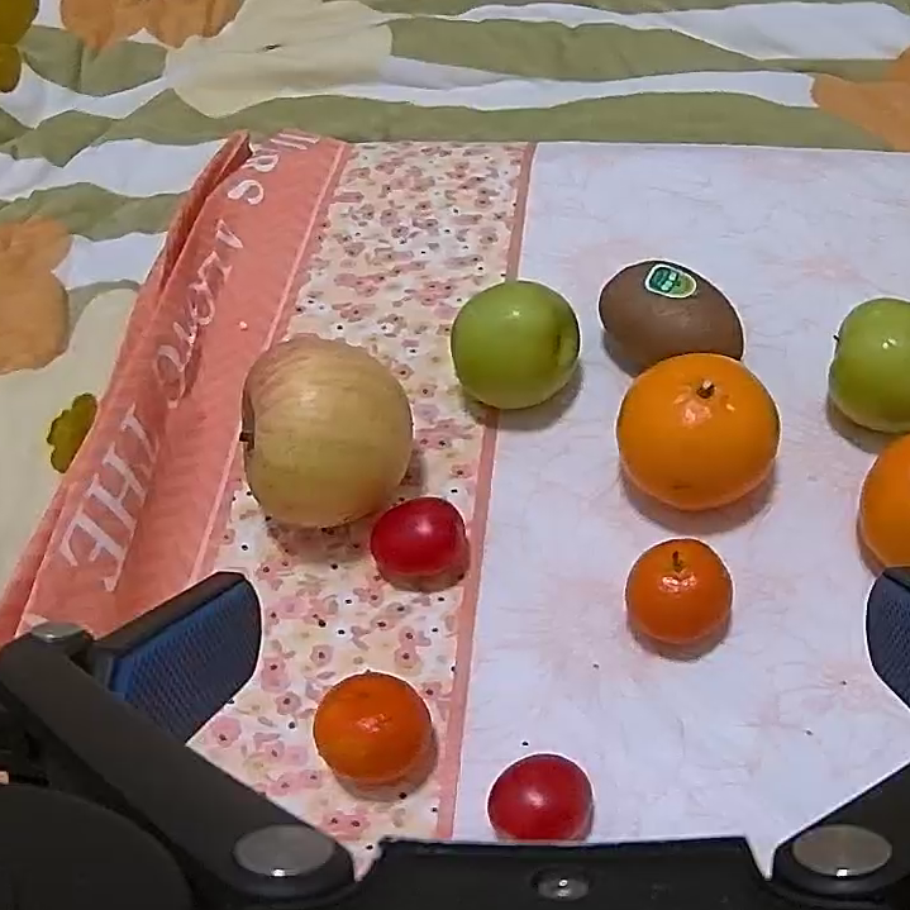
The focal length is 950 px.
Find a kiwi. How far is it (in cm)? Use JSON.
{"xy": [658, 311], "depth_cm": 39.2}
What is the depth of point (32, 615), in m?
0.279
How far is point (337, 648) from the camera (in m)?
0.332
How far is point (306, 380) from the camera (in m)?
0.330
